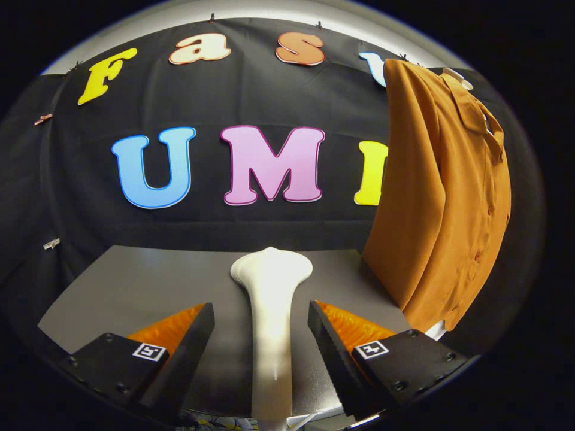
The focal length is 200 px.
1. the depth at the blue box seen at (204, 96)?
No blue box in view.
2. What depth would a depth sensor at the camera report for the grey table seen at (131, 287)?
0.213m.
